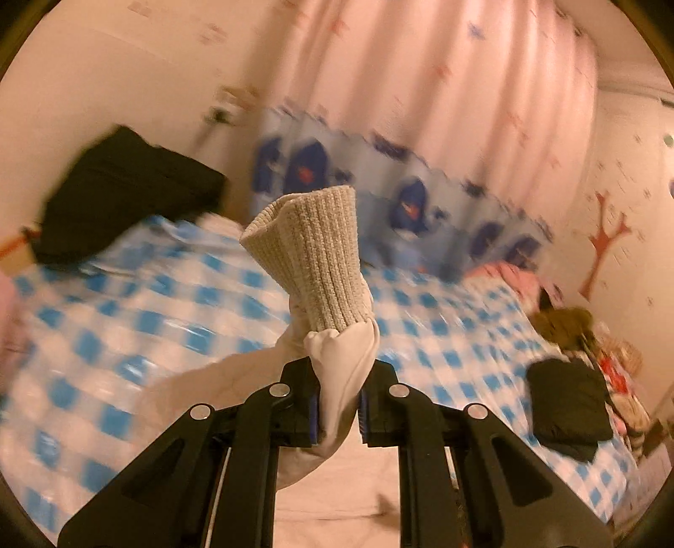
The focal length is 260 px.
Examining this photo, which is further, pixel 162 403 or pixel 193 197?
pixel 193 197

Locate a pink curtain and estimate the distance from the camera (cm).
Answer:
(442, 97), 73.7 cm

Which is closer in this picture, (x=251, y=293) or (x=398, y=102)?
(x=251, y=293)

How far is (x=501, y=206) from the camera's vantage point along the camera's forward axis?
991 millimetres

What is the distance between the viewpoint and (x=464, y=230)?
1.032m

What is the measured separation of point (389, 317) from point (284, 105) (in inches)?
29.03

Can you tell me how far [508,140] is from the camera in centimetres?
82.3

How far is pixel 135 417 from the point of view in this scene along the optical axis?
27.2cm

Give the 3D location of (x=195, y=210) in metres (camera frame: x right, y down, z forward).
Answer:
(-0.398, -0.181, 0.648)

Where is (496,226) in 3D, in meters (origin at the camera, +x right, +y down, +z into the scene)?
(0.759, -0.225, 1.044)

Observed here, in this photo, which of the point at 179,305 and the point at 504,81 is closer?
the point at 179,305

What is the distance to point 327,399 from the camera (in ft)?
0.255

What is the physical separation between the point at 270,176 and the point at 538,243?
1.430 meters

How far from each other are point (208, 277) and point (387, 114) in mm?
780

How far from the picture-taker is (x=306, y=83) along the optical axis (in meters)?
0.683

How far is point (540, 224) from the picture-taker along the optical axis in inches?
42.56

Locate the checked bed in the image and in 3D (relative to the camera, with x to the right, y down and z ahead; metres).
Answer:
(139, 320), at (-0.392, 0.092, 0.407)

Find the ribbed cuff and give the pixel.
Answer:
(311, 256)

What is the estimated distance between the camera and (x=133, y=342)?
1.221ft

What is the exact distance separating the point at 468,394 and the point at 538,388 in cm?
29.3
